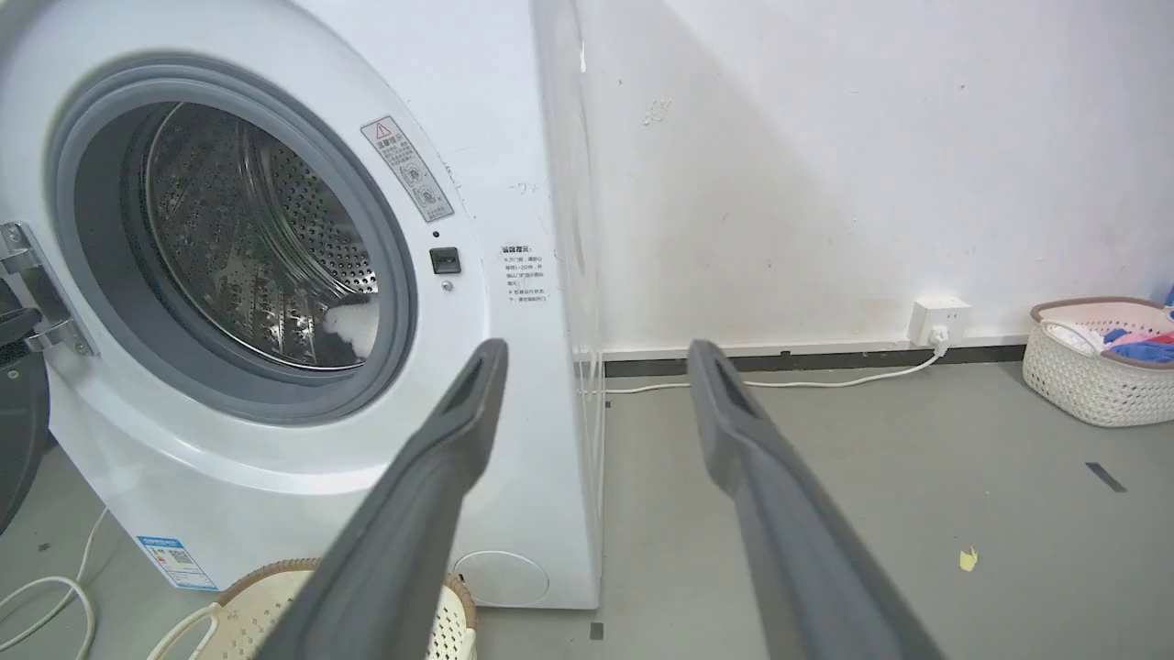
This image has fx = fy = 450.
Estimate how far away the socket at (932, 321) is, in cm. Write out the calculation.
Physical span ≈ 10.9 cm
Edge pixels: (911, 321), (969, 321)
Span in the image = 969 − 911 = 58 px
Distance from the camera = focal length × physical span ÷ span in the image = 450 × 10.9 ÷ 58 = 84.6 cm
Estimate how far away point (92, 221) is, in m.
0.39
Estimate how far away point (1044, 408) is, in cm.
80.6
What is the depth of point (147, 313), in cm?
44.8
